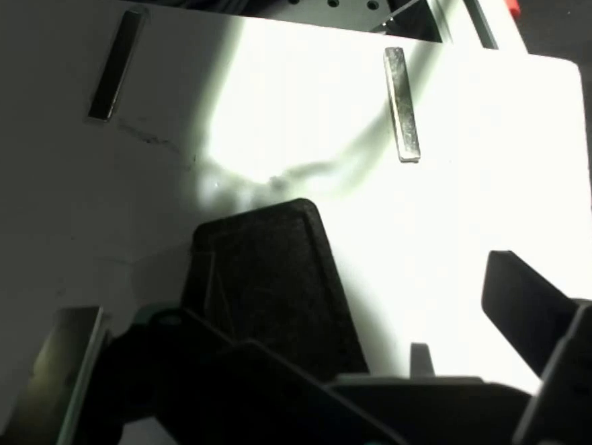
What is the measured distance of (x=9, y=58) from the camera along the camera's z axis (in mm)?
226

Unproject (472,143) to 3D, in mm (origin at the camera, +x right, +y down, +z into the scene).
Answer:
(83, -37, 237)

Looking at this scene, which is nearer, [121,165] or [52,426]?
[52,426]

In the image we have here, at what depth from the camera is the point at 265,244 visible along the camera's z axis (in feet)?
0.65

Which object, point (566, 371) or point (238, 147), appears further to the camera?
point (238, 147)

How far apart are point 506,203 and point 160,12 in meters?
0.19

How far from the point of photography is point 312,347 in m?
0.19

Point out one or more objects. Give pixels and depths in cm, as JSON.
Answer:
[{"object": "partly spotlit white panel", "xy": [17, 190], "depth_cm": 20.8}]

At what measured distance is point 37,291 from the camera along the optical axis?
0.20m

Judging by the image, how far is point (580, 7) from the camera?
342 mm

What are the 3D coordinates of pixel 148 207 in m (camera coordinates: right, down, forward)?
(-0.064, -0.006, 0.212)

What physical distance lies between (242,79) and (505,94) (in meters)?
0.13

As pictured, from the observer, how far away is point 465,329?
0.698 feet

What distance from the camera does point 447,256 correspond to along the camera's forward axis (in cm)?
22.1

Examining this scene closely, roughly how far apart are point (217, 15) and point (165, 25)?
26 mm

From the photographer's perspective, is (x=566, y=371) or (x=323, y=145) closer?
(x=566, y=371)

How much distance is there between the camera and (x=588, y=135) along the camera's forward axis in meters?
0.31

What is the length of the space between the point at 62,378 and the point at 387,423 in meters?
0.06
